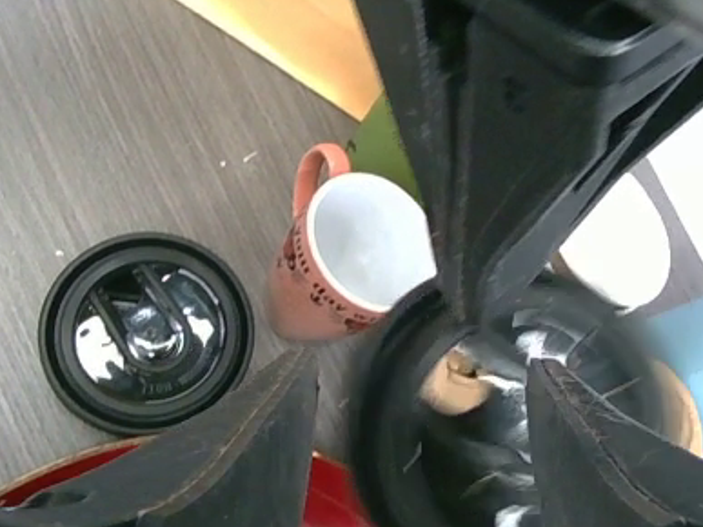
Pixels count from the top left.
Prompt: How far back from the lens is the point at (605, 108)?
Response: About 0.082 m.

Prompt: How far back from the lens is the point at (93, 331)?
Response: About 0.302 m.

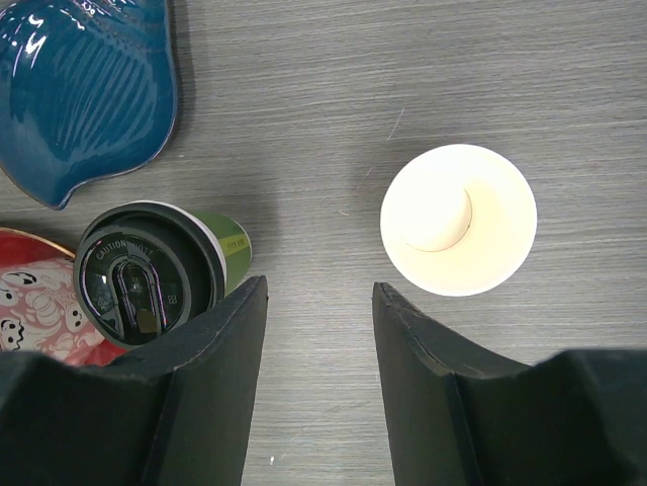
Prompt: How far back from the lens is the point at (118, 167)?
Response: About 0.309 m.

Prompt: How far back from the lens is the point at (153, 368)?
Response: About 0.067 m.

